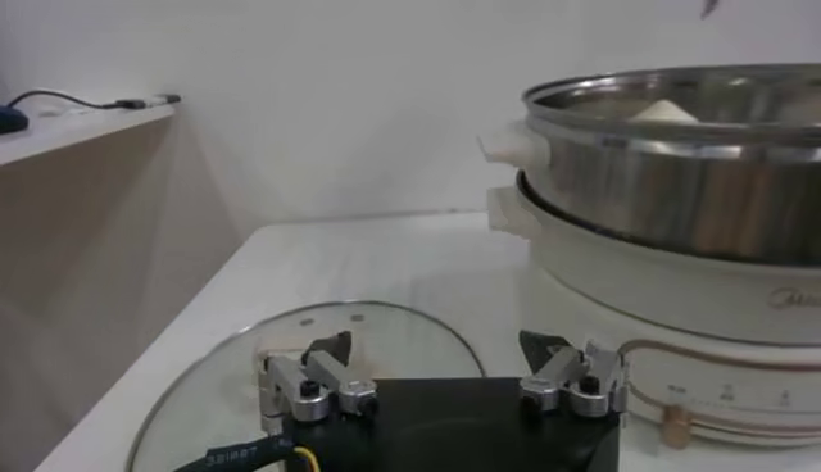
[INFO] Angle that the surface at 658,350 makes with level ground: 84 degrees
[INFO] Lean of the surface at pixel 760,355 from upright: 21 degrees
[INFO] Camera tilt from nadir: 64 degrees
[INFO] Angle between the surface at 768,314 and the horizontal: 84 degrees
